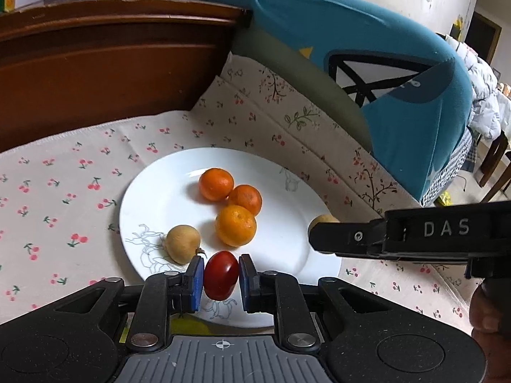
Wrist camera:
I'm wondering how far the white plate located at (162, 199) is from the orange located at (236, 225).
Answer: ~7.8 centimeters
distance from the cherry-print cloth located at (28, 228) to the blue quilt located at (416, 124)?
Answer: ~36.4 centimeters
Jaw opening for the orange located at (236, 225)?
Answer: ~3.4 centimeters
